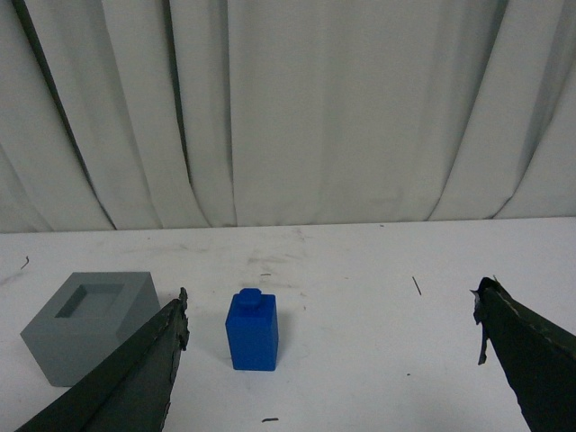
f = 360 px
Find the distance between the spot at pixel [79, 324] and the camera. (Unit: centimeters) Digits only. 33.4
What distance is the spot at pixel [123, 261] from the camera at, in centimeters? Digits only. 55.8
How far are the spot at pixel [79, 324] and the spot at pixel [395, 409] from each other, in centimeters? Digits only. 31.0
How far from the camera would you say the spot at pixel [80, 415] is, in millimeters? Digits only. 62
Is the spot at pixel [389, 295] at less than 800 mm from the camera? yes
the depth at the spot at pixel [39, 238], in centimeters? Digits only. 62.2
